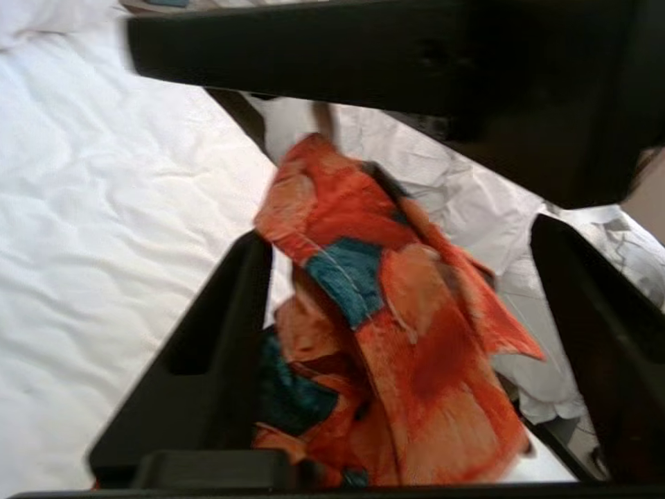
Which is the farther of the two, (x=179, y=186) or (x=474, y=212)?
(x=474, y=212)

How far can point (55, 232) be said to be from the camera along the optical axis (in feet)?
1.698

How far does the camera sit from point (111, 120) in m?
0.716

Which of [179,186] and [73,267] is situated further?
[179,186]

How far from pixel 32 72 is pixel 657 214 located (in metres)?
2.717

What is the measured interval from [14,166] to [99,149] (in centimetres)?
11.2

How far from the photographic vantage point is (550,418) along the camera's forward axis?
111.9 cm

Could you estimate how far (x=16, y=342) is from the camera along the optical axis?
415mm

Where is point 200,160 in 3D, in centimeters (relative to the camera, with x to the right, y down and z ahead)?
(-21.1, -14.4, 73.8)

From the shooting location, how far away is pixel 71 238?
521 millimetres

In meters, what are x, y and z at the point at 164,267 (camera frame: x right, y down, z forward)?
(-0.197, 0.021, 0.541)

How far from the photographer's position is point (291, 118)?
1.266 m

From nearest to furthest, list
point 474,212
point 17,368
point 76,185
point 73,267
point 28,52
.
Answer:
point 17,368, point 73,267, point 76,185, point 28,52, point 474,212

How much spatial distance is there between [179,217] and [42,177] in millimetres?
163

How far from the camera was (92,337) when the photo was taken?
17.44 inches

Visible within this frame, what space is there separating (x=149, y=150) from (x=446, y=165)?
720 mm

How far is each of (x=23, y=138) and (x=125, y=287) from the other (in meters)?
0.281

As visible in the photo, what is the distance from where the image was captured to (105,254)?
522mm

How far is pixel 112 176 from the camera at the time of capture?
2.046 feet

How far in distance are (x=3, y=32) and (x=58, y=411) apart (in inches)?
25.36

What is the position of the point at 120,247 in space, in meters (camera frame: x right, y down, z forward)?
(-0.245, -0.003, 0.537)

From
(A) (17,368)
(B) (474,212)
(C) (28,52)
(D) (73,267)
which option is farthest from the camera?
(B) (474,212)

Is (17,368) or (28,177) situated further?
(28,177)
